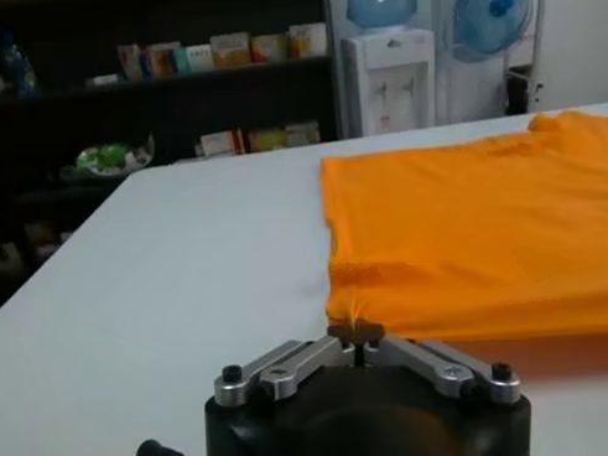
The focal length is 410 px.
Q: How much more distant from the viewpoint is the point at (541, 109) than the cloth at (529, 223), in mm? Tell me briefly.
A: About 1558 millimeters further away.
Q: distance from camera to the point at (30, 346), in mm? Tell me briefly.
A: About 331 millimeters from the camera.
Q: Depth to the point at (91, 234), please. [mm] Tell me briefly.
A: The point at (91, 234) sits about 500 millimeters away.
Q: camera to the point at (367, 35) distance pls
[mm] Tell me briefly.
A: The depth is 1479 millimeters.
Q: Distance of the point at (348, 120) from the lens, in mm? Tell me briefly.
A: Around 1701 millimeters.
Q: How far does the point at (129, 368) lie from the point of view of this shot, in mm? Tell me briefly.
A: Depth: 290 millimeters.
Q: Tell me how far into the scene the point at (582, 429) sits, measured from the camera. [mm] Tell me briefly.
A: I'd estimate 193 millimeters.
Q: How long would a straight line from the cloth at (529, 223) to the point at (367, 35) be, in mm? Tell me briefly.
A: Approximately 1316 millimeters.
